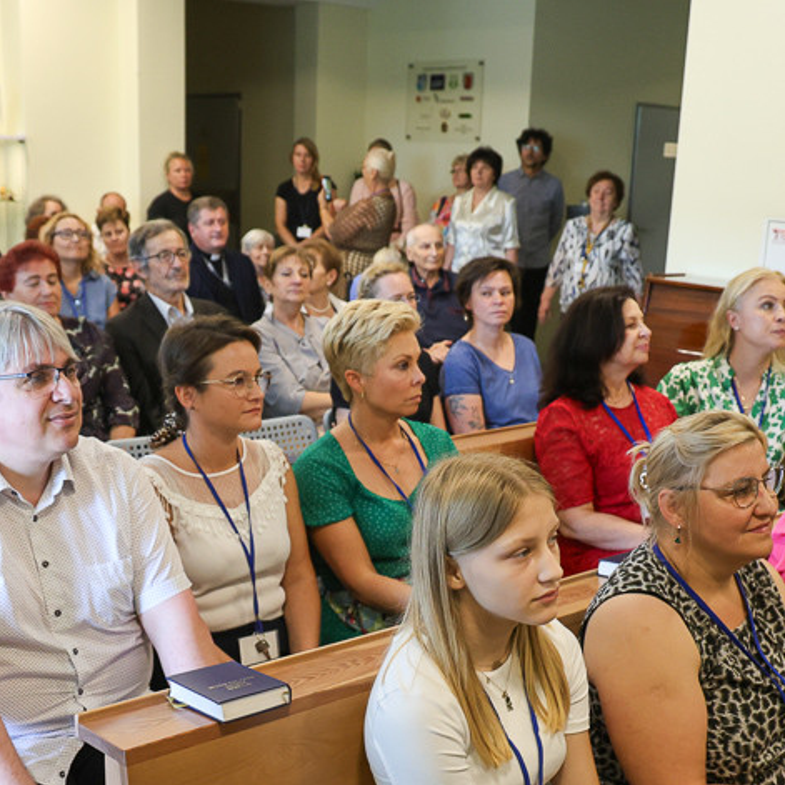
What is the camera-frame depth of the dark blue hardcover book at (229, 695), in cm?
162.2
